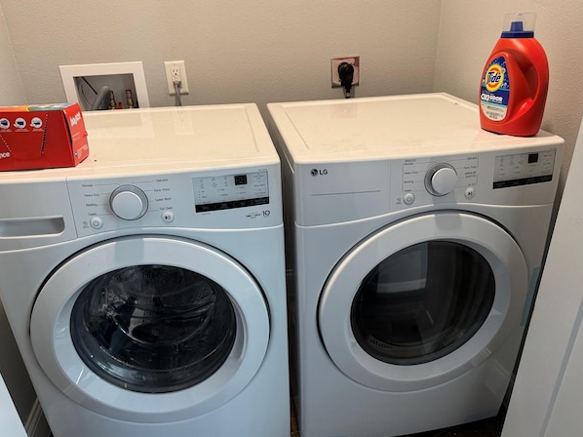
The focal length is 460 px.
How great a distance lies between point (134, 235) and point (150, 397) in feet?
1.41

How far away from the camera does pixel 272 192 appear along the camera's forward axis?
3.02 feet

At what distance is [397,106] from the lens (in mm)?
1348

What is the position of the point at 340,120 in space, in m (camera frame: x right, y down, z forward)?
(0.13, -0.25, 1.20)

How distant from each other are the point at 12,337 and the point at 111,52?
0.88m

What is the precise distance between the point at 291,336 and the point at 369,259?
657 mm

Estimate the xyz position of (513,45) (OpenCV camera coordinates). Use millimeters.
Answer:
(464, -362, 968)

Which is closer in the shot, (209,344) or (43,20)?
(209,344)

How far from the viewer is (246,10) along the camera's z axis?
1.44m

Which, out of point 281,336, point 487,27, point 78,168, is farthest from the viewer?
point 487,27

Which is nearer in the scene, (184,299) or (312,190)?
(312,190)

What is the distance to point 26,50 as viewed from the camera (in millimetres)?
1391

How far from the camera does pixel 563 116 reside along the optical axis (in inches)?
42.4

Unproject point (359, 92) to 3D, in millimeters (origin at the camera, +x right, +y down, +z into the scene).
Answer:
(237, -442, 1621)

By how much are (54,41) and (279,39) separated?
0.68 meters

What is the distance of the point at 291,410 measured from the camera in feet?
4.72

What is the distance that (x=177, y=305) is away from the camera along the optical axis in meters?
1.11

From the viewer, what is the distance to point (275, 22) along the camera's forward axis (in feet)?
4.83

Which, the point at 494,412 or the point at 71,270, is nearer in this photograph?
the point at 71,270

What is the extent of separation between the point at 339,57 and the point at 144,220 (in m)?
0.96

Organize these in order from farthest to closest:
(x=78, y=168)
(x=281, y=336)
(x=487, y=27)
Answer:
(x=487, y=27), (x=281, y=336), (x=78, y=168)

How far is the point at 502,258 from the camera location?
40.8 inches

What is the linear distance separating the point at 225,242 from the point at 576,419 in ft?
2.36
